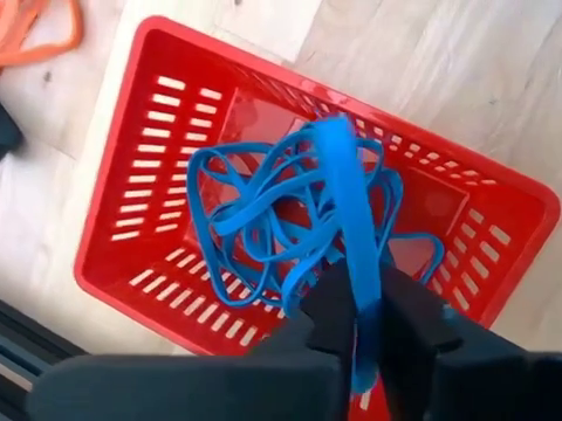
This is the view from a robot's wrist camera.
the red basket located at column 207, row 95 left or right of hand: left
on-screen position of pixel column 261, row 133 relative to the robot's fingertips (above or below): above
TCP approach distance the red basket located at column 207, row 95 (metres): 0.083
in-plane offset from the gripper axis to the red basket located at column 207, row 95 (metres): left: 0.062, up: 0.048
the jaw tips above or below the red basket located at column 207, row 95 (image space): below
